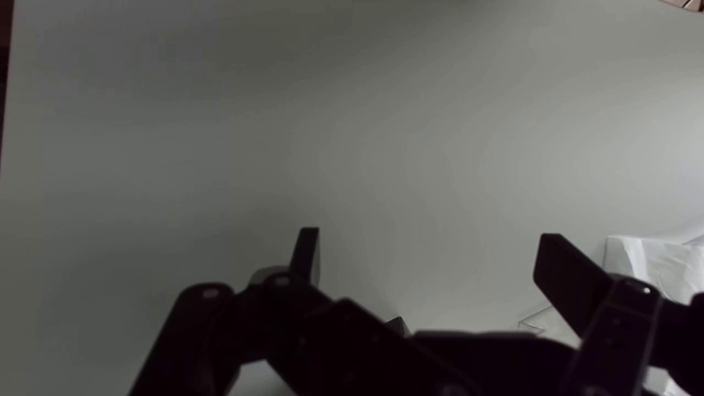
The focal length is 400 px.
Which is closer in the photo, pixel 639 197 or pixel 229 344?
pixel 229 344

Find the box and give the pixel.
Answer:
(399, 325)

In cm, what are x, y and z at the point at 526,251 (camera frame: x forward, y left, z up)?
(47.5, -20.3, -6.0)

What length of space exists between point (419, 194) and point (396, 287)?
119 mm

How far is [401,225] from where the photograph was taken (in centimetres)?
46.7

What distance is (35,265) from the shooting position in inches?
18.25

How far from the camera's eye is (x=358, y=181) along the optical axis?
0.452 metres

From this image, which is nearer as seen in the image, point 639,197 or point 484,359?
point 484,359

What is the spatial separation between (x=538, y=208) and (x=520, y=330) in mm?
156

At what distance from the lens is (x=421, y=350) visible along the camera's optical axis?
3.14 inches

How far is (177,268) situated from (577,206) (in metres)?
0.466

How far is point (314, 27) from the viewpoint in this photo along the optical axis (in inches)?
16.08

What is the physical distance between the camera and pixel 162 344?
0.089 metres

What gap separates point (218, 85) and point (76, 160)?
0.171 m

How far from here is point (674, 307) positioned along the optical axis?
11.6 cm

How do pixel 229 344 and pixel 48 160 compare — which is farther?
pixel 48 160

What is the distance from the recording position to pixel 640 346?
8.5 cm

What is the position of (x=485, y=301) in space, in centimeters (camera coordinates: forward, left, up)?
(49.2, -16.0, -12.4)
